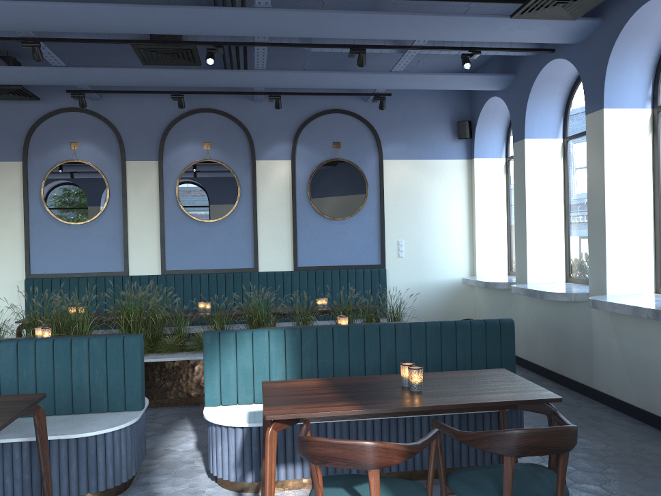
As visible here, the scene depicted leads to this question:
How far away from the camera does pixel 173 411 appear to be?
18.5ft

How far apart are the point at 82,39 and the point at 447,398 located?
15.6 feet

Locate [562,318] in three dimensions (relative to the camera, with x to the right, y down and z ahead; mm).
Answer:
(2397, 726, 6235)

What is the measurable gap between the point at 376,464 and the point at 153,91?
6.47 m

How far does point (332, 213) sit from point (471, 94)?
104 inches

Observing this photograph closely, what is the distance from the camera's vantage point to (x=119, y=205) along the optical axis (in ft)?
26.5

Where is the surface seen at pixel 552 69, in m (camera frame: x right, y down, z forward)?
(2.41, -1.94, 6.55)

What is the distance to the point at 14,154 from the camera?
7.91m

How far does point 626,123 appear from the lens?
17.9 feet

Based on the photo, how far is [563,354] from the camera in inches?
246

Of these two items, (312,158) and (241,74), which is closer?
(241,74)

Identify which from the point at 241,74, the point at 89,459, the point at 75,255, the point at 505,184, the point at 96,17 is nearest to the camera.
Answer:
the point at 89,459

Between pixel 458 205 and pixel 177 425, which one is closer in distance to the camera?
pixel 177 425

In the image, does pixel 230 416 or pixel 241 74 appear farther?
pixel 241 74

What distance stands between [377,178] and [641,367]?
4.49m

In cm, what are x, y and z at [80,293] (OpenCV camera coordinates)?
(-327, 59, 796)

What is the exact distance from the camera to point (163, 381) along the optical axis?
5757 millimetres

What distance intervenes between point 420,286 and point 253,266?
238 cm

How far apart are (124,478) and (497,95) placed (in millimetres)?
6232

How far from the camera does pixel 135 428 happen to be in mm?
3903

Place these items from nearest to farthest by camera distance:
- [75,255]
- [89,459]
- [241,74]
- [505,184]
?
[89,459], [241,74], [75,255], [505,184]

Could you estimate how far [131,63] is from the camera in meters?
7.82

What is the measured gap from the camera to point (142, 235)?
813cm
